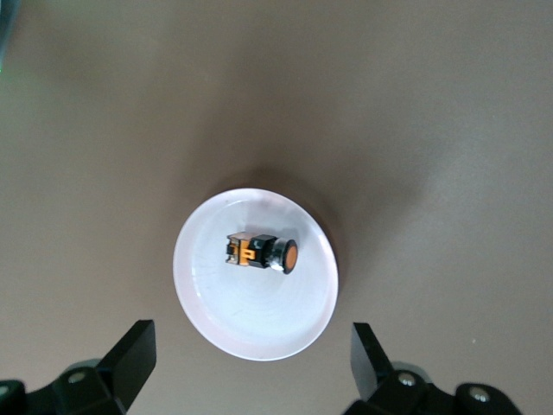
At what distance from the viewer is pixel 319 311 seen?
34.4 cm

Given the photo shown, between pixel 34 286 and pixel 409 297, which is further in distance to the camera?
pixel 34 286

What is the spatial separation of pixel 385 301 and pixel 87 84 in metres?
0.432

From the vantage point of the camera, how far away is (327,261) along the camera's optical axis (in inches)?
13.22

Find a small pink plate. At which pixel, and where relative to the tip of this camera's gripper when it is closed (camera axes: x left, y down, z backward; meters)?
[204, 297], offset (0.075, 0.043, -0.224)

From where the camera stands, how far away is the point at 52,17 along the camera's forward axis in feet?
1.375

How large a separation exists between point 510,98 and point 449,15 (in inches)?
3.56

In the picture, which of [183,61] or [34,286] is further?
[34,286]

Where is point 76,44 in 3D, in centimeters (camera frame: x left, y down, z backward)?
(25.2, -20.5, -41.2)

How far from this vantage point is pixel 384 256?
12.92 inches

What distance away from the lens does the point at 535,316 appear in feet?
0.966

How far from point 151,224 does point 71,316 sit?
193 millimetres

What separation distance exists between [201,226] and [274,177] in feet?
0.329

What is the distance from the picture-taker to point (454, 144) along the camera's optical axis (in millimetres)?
300

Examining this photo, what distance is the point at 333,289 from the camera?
33.4 centimetres

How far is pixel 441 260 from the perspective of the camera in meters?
0.313

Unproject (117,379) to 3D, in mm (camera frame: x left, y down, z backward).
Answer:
(56, 60, -116)

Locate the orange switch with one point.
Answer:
(260, 252)

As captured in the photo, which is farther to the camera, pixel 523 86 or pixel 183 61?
pixel 183 61
